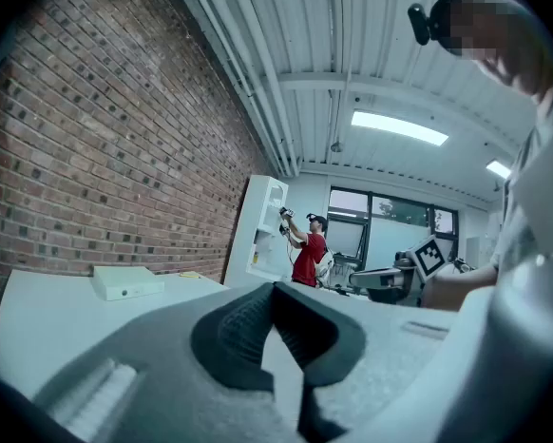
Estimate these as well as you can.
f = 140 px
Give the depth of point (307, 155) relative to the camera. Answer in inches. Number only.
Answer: 104.8
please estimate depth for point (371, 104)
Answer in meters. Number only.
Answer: 1.219
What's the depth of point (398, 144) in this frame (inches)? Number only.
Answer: 65.4
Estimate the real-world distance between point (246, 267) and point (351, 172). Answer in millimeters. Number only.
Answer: 2638
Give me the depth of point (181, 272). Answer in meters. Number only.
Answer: 1.021
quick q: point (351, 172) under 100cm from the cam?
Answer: Nope.
